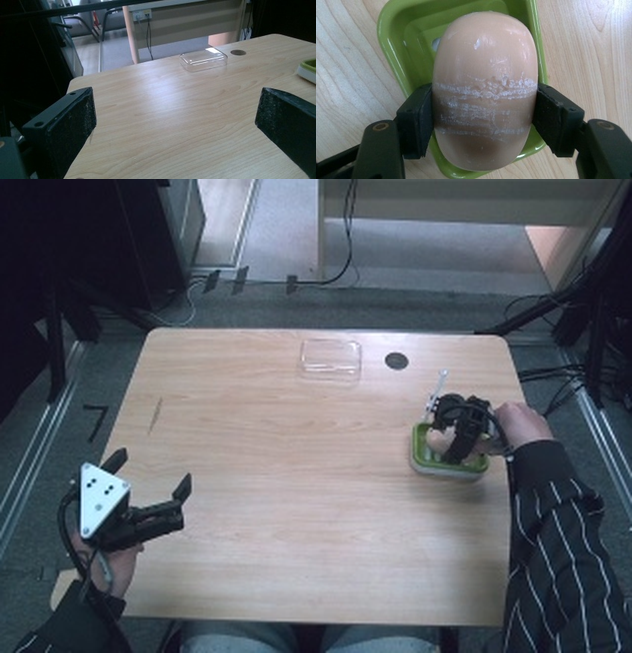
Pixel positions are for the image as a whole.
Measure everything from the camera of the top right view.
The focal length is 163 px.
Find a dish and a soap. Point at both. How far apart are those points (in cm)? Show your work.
Dish: at (396, 41), depth ≈ 8.9 cm
Soap: at (485, 89), depth ≈ 7.1 cm
Offset across the image ≈ 5.5 cm
Depth offset = 8.9 − 7.1 = 1.8 cm
Distance = √(offset across the image² + depth offset²) = √(5.5² + 1.8²) = 5.8 cm
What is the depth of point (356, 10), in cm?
10.9
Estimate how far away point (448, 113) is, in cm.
7.7
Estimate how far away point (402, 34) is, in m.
0.10
